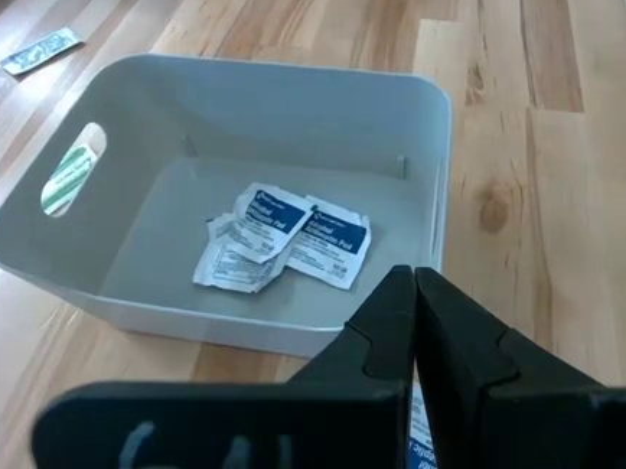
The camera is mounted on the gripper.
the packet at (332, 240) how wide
Around 4.2 centimetres
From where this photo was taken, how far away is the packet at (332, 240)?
Around 27.9 centimetres
